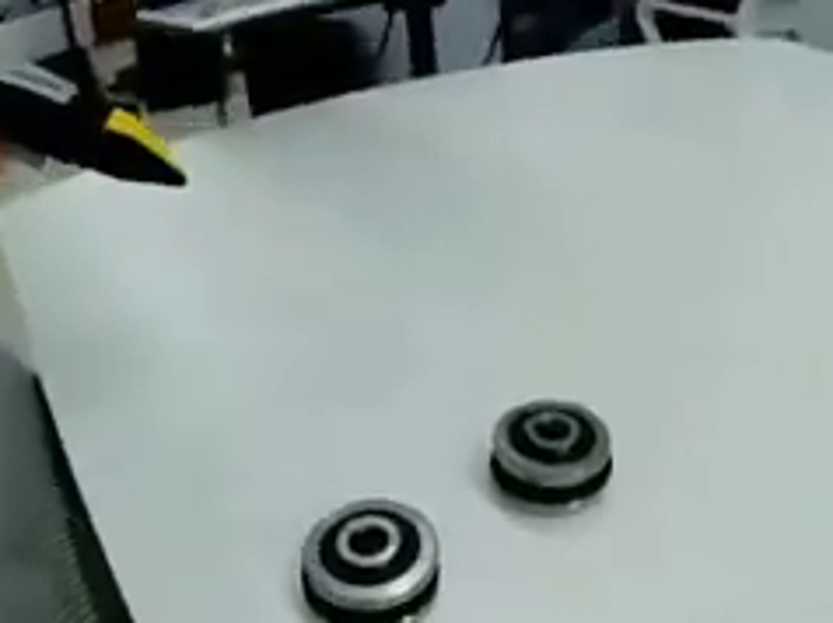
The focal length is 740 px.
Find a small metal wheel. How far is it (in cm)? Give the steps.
Location: (369, 558)
Edges: (302, 565), (439, 565)
Apparent span = 439 - 302 = 137 px
Physical span ≈ 4.2 cm
Depth = focal length * physical span / apparent span = 740 * 4.2 / 137 = 22.7 cm
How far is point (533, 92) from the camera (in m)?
0.67
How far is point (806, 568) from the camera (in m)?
0.22
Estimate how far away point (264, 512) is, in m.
0.26
